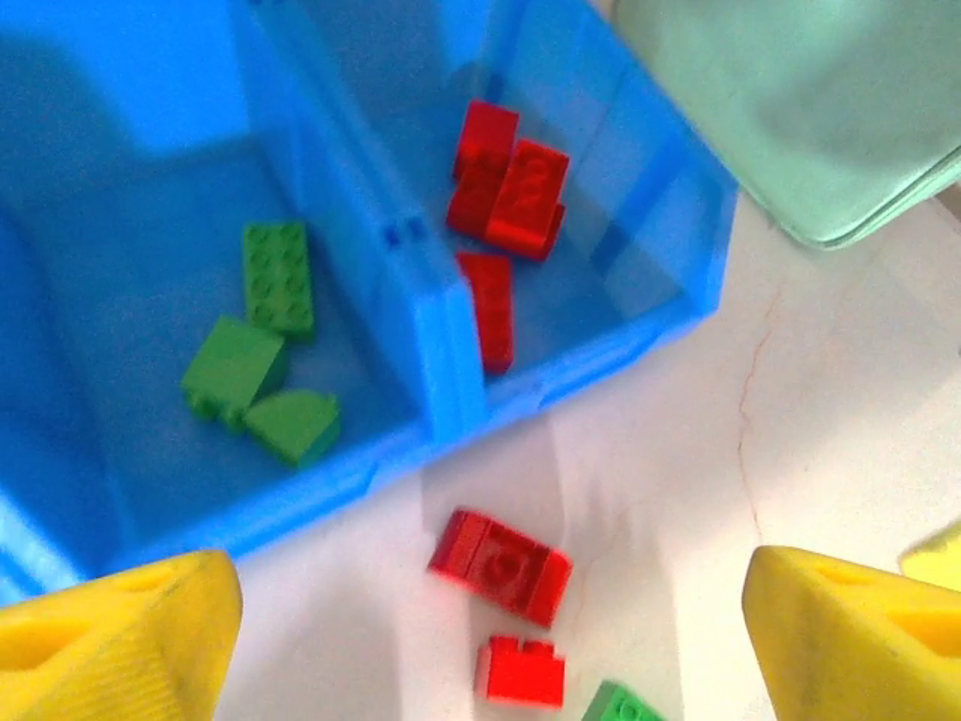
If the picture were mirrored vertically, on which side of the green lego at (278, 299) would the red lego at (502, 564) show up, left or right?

Right.

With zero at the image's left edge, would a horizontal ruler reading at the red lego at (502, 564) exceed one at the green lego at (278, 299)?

Yes.

